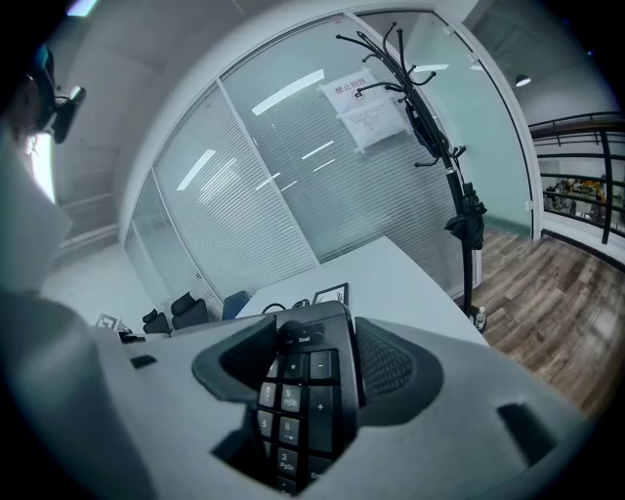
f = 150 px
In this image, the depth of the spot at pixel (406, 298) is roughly 35 cm.
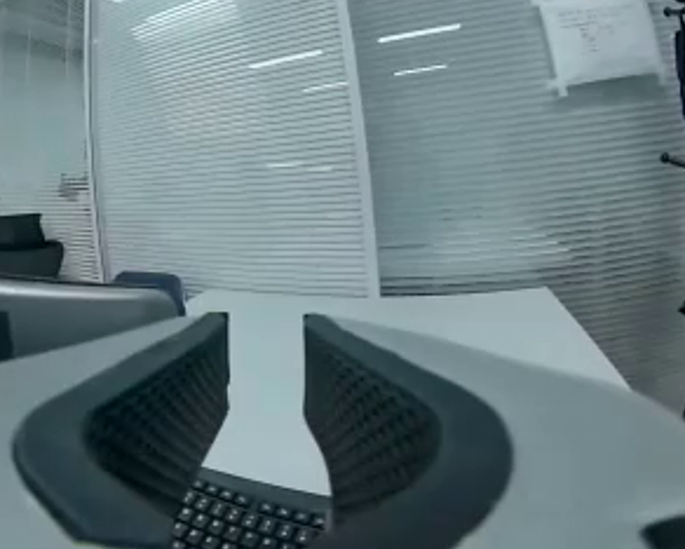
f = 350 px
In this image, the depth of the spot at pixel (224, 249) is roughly 111 cm.
